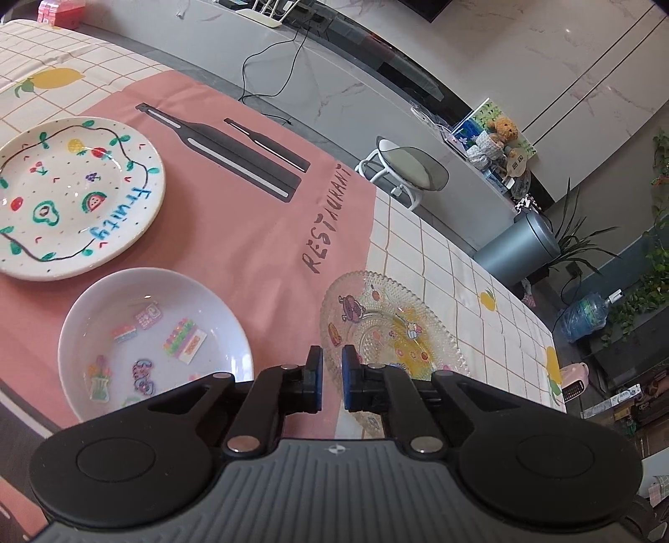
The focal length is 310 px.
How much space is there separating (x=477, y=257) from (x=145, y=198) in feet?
4.839

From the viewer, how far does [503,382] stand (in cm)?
29.6

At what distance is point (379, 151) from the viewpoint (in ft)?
3.368

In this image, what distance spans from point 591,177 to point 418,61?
116.0 centimetres

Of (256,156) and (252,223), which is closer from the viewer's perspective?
(252,223)

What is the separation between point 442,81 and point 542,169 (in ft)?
2.322

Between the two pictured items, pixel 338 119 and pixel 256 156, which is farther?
pixel 338 119

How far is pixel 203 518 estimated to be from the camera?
36 mm

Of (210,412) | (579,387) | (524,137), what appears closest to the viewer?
(210,412)

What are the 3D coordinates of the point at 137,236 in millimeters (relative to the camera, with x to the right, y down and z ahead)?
(-109, -24, 147)

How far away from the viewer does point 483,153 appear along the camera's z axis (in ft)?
4.066

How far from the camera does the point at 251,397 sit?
8.0cm

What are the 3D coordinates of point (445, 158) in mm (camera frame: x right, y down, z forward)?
(465, -512, 1198)

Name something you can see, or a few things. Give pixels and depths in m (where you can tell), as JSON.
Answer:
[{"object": "cream plate", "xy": [71, 196]}, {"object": "clear glass plate", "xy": [393, 330]}, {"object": "stool", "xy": [410, 166], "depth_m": 0.988}, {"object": "pink runner", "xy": [251, 200], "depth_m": 0.228}, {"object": "white bowl", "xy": [155, 338], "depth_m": 0.135}, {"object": "grey bin", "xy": [519, 246], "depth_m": 1.200}]

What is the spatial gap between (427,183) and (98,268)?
3.527ft

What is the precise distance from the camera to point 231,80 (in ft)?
3.555

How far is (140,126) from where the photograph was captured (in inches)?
7.85

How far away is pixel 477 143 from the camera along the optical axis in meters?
1.250
